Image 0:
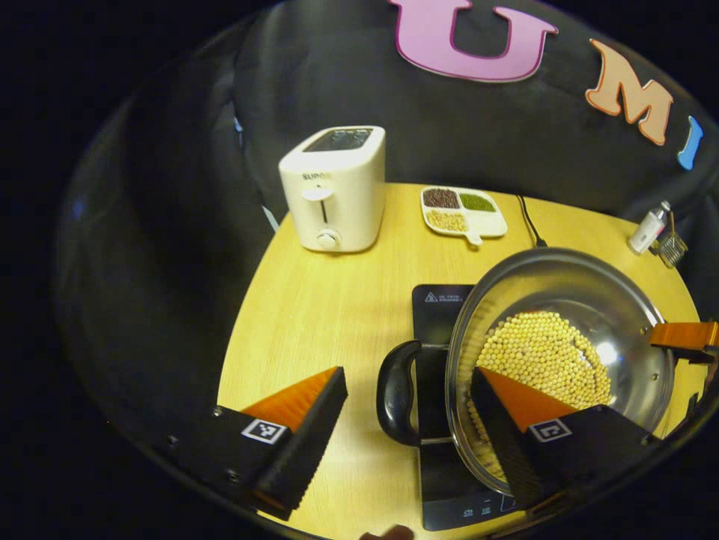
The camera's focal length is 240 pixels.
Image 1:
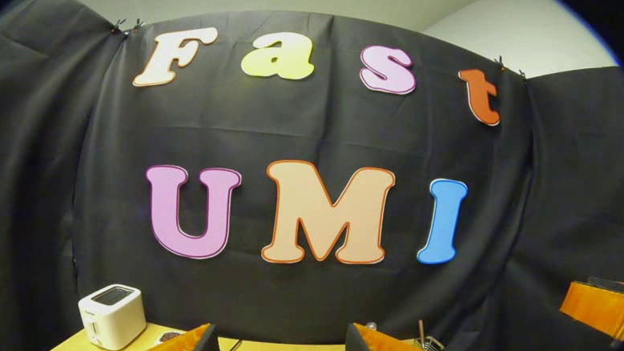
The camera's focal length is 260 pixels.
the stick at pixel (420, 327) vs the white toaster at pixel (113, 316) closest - the white toaster
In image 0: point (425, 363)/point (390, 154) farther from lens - point (390, 154)
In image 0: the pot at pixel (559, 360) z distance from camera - 15.6 centimetres
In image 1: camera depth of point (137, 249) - 61.9 centimetres
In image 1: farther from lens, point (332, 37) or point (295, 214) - point (332, 37)
